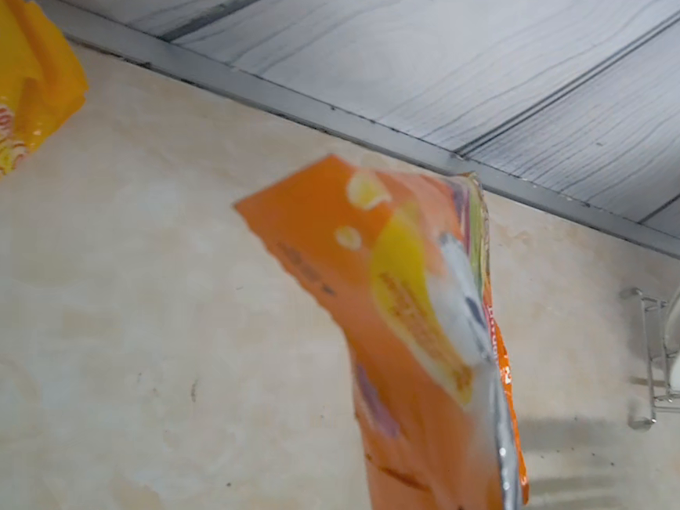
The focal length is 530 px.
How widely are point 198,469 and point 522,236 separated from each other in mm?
295

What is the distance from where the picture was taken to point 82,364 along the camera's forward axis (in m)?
0.322

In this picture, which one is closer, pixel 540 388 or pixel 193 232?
pixel 193 232

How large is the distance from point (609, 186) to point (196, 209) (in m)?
0.360

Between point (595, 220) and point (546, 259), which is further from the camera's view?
point (595, 220)

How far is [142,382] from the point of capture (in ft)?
1.074

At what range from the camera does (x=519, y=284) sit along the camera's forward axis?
43.1cm

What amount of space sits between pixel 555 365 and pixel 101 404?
12.58 inches

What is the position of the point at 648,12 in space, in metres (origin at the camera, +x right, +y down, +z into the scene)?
(0.189, -0.141, 0.286)

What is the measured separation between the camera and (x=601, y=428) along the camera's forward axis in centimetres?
41.9

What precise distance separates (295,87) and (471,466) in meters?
0.363

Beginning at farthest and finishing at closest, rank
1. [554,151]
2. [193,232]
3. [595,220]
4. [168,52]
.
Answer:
[595,220], [554,151], [168,52], [193,232]

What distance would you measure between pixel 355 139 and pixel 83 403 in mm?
236

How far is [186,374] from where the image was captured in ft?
1.097

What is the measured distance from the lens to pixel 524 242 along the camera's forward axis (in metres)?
0.445

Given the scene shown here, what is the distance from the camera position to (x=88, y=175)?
1.150ft

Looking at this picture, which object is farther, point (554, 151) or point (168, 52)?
point (554, 151)

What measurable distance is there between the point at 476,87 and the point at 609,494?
1.088 feet

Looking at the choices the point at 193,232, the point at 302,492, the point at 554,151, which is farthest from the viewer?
the point at 554,151

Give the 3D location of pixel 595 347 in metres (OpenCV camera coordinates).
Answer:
(0.233, 0.081, 0.441)

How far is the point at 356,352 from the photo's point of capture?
0.353 feet

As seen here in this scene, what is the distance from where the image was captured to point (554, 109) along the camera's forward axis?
0.380m

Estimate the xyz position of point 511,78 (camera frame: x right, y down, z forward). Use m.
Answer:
(0.125, -0.119, 0.360)
